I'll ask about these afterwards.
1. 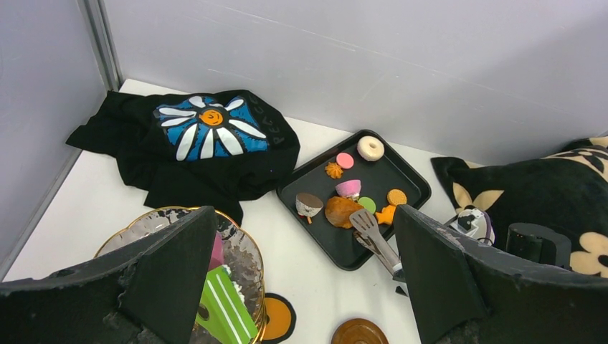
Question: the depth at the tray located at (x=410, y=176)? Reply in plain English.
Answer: From where the picture was taken, the tray located at (x=410, y=176) is about 784 mm away.

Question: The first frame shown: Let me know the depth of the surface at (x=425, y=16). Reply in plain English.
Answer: The surface at (x=425, y=16) sits 565 mm from the camera.

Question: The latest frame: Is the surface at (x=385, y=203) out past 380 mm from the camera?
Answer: Yes.

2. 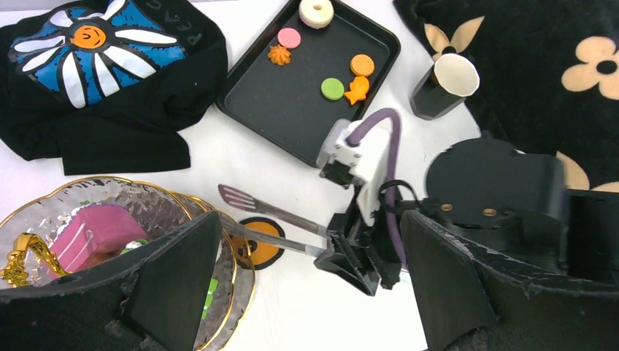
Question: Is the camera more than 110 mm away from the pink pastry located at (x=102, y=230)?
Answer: Yes.

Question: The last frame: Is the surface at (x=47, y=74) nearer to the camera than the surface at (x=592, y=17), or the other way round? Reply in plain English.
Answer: Weighing the surface at (x=592, y=17) against the surface at (x=47, y=74) for camera distance, the nearer is the surface at (x=47, y=74).

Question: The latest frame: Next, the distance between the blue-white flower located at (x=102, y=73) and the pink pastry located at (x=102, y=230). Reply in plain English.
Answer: The blue-white flower located at (x=102, y=73) and the pink pastry located at (x=102, y=230) sit about 343 mm from each other.

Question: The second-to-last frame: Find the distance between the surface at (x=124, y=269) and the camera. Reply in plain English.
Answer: The distance from the camera to the surface at (x=124, y=269) is 76 mm.

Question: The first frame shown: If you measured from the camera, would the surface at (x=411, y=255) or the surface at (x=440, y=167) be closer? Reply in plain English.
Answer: Of the surface at (x=440, y=167) and the surface at (x=411, y=255), the one nearer the lens is the surface at (x=411, y=255).

